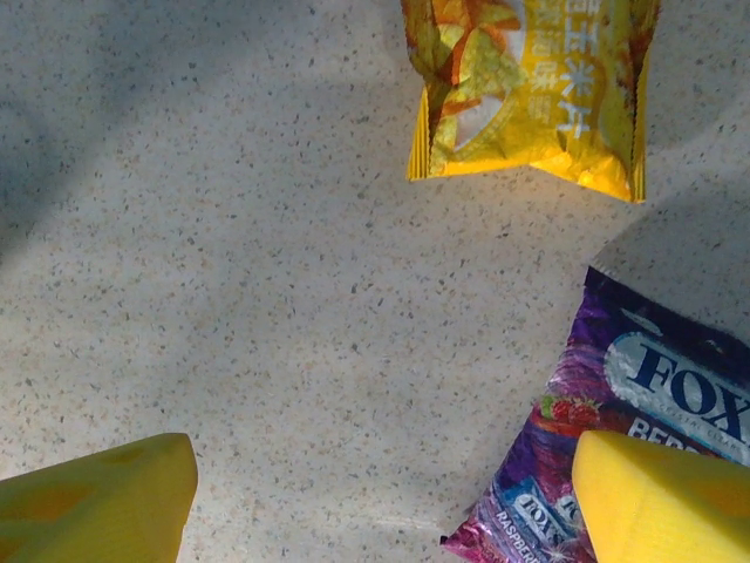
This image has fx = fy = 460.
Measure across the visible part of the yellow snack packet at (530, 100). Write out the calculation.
Physical size ≈ 11.2 cm
Edges: (422, 100), (643, 100)
Size in pixels = 643 - 422 = 221 px
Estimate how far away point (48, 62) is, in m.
0.28
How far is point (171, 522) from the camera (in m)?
0.09
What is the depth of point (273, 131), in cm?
26.5
